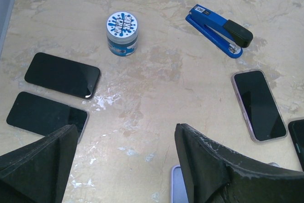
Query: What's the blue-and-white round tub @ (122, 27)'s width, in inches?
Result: around 2.3 in
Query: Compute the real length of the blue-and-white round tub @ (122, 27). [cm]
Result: around 8.7 cm
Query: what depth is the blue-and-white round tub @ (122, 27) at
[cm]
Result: around 37.1 cm
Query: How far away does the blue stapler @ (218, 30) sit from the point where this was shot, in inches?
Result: around 16.5 in
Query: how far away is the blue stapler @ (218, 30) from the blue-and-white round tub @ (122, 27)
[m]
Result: around 0.209 m
